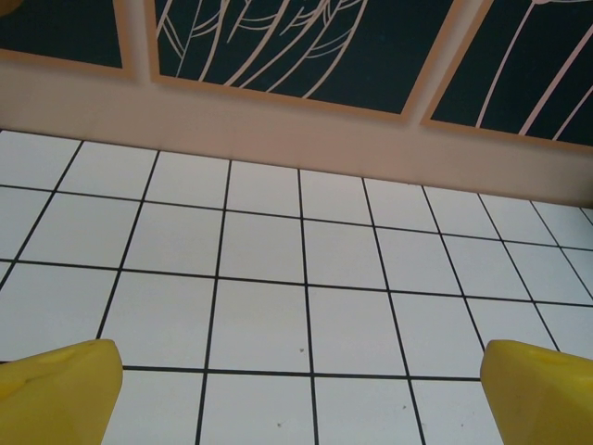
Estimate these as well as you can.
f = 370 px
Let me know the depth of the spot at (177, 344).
342mm.

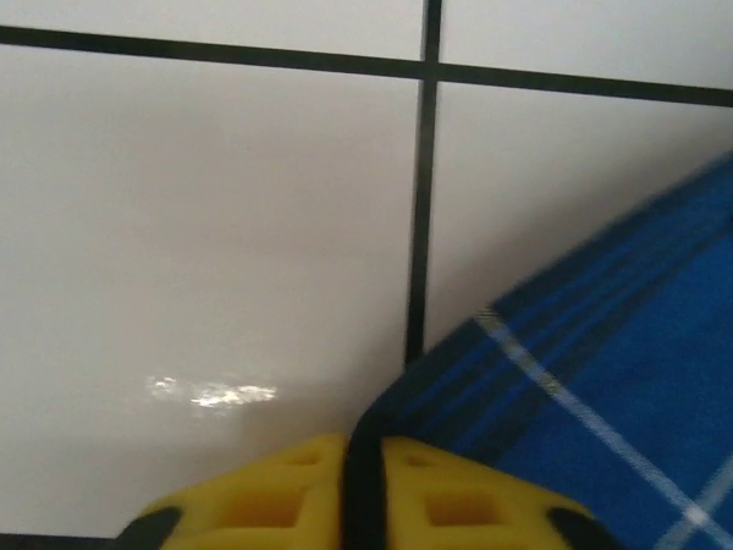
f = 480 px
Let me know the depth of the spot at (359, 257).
98mm.

